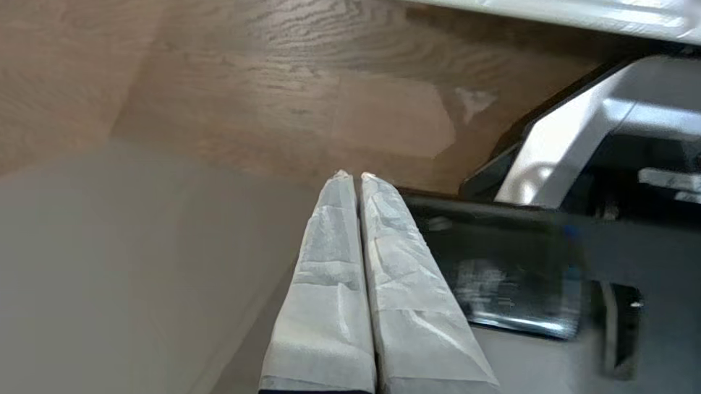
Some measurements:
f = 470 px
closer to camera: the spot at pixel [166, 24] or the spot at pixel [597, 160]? spot at pixel [597, 160]
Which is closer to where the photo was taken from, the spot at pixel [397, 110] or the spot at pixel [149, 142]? spot at pixel [397, 110]
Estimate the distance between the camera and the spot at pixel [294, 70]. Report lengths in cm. 97.4
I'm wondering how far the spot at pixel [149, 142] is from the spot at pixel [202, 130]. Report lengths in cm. 15.4
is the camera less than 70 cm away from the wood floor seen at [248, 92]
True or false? False.
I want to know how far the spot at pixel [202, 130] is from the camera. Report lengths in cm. 106.4
